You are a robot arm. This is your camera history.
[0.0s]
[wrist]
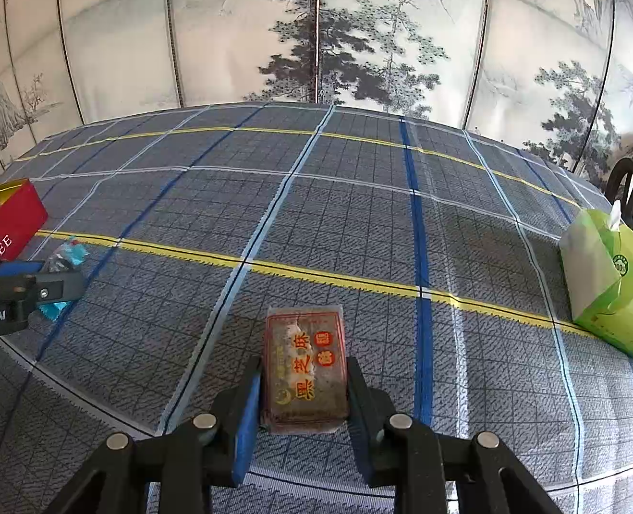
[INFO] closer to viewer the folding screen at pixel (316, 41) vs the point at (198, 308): The point at (198, 308).
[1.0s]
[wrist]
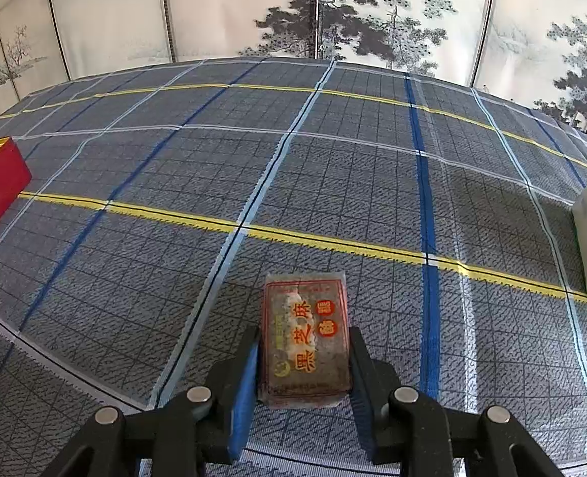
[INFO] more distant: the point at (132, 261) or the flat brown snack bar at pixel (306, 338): The point at (132, 261).
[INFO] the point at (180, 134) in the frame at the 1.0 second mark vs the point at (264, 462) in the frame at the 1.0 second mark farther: The point at (180, 134) in the frame at the 1.0 second mark.
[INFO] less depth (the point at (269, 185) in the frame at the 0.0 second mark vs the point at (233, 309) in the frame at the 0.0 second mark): The point at (233, 309) in the frame at the 0.0 second mark.
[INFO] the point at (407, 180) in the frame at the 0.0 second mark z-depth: 251 mm.
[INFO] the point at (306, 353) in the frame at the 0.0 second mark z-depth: 104 mm.
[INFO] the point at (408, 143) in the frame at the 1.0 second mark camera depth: 237 mm.
